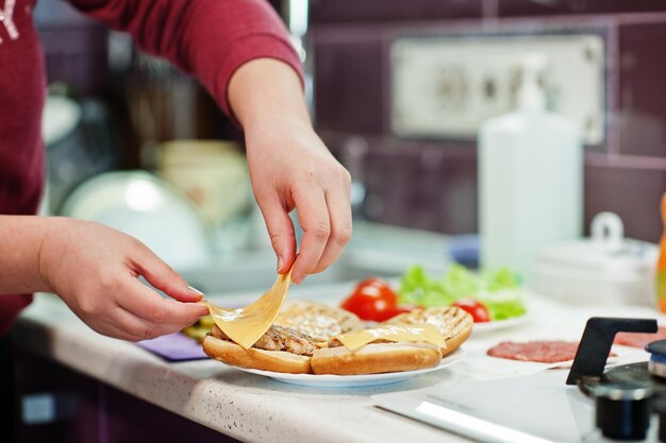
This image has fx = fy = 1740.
the white bottle - width: 0.13 metres
nearest to cam (the white bottle|the white plate at 353,378): the white plate
the slice of cheese at 394,335 camera depth: 1.54 metres
length of the white bottle: 0.27 metres
length estimate for the slice of cheese at 394,335: 0.09 metres
the white plate at 353,378 len: 0.20 metres
the toasted bread at 444,323 camera distance: 1.65 metres
